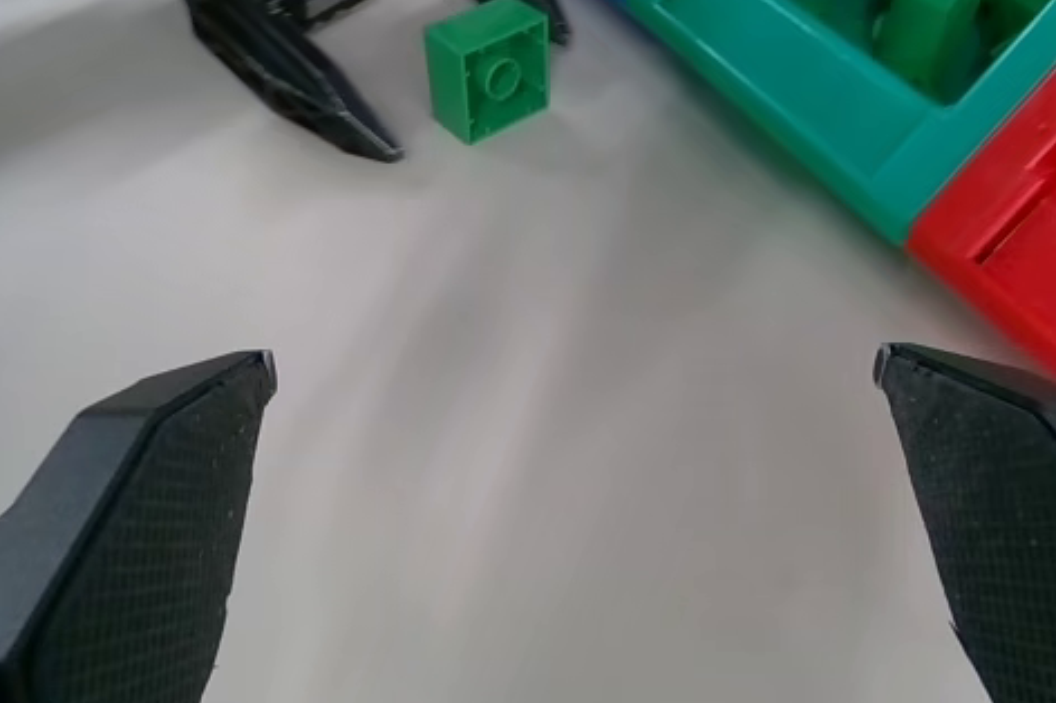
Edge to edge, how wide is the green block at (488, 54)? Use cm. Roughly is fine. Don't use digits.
Four centimetres.

